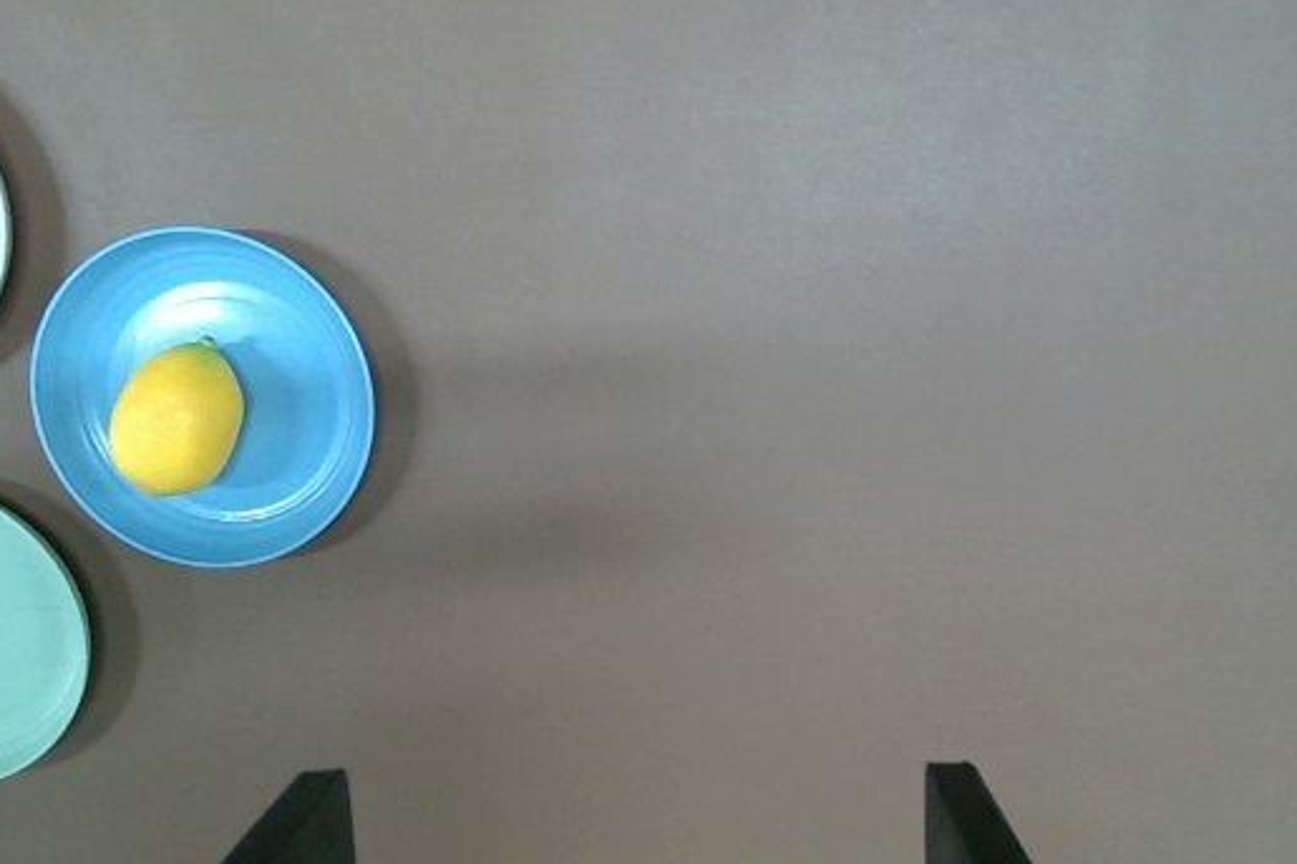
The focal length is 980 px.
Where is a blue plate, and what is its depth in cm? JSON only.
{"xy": [164, 288], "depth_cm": 56.2}
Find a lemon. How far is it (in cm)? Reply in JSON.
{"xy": [177, 414], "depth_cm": 51.4}
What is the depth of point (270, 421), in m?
0.576
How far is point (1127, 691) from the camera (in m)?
0.606
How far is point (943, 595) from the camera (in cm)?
59.6
